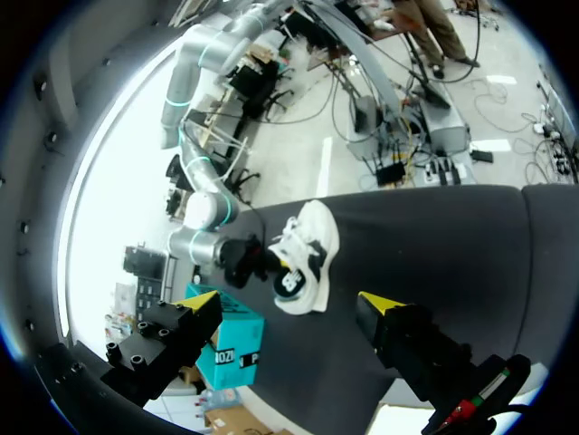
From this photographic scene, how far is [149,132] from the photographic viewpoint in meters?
2.312

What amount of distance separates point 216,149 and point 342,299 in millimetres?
3633

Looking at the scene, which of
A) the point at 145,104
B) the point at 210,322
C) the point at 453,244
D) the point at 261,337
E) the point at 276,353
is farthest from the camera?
the point at 145,104

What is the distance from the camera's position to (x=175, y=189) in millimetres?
2349

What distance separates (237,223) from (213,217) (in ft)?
1.226

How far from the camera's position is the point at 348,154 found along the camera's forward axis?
1.495m

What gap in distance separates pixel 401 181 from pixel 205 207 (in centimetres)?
103.8

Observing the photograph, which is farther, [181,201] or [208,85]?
[208,85]

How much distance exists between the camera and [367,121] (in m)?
1.006

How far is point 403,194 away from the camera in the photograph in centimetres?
37.0

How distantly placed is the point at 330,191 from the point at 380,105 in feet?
2.606

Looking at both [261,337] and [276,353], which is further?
[261,337]

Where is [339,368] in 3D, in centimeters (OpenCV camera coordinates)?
(11.6, 34.1, 34.1)

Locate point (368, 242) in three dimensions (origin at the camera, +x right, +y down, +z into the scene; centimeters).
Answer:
(17.7, 4.5, 40.4)

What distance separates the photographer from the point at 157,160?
2470 mm

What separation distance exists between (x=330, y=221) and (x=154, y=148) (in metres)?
3.291

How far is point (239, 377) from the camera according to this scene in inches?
18.25

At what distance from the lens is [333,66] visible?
934 millimetres

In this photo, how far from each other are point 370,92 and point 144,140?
333.3 cm

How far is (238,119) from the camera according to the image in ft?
11.816

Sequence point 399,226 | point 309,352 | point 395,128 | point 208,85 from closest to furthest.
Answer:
point 399,226
point 309,352
point 395,128
point 208,85

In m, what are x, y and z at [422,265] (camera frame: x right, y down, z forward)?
(0.258, 0.083, 0.303)

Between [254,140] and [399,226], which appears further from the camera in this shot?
[254,140]
